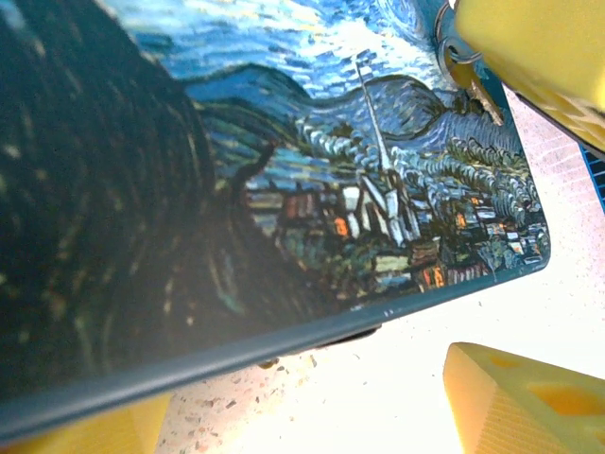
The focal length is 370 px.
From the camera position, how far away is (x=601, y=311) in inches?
14.12

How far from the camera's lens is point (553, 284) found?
0.299m

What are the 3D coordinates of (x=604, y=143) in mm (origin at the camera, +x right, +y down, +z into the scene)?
(70, -19, 85)

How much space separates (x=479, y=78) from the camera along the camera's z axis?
9.9cm

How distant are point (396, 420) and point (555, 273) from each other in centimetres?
24.0

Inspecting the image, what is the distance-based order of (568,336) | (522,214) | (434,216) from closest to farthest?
1. (434,216)
2. (522,214)
3. (568,336)

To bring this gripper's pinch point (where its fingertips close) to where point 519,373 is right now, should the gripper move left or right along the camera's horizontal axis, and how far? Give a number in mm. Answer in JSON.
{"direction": "right", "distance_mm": 42}

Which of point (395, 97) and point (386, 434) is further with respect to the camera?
point (386, 434)

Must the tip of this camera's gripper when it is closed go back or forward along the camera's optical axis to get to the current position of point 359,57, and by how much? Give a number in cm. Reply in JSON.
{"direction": "back", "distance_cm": 2.5}

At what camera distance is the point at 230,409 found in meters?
0.110

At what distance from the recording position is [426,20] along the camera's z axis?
0.088 m

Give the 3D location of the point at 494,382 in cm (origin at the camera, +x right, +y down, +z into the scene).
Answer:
(3.7, 3.0, 7.0)

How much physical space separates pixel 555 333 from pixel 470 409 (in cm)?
25.1

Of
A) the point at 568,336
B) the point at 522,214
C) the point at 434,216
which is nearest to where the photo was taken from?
the point at 434,216

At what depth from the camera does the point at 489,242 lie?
0.265 ft

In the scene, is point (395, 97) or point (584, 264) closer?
point (395, 97)

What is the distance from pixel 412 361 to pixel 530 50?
135mm

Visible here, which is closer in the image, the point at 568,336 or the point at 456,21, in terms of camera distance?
the point at 456,21

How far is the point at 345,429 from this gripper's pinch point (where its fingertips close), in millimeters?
59

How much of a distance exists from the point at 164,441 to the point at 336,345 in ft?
0.222

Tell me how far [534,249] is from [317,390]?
8.4 cm

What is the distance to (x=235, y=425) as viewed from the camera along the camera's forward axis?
110 mm

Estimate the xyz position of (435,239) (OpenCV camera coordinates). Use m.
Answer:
(0.025, 0.002, 0.069)

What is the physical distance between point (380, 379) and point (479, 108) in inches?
4.34

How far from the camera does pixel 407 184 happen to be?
68mm

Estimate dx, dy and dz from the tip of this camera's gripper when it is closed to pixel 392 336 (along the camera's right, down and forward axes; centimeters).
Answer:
(3.9, 1.4, 7.0)

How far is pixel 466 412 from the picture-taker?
82 millimetres
